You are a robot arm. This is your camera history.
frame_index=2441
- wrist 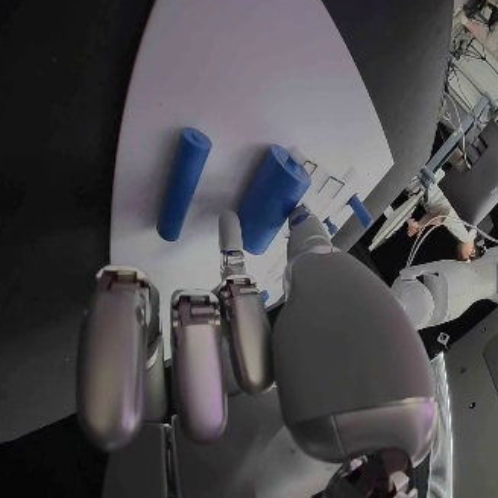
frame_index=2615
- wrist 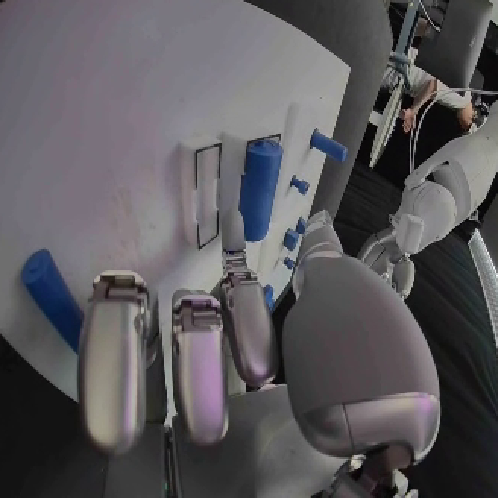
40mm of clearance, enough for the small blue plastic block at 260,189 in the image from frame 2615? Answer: Yes.
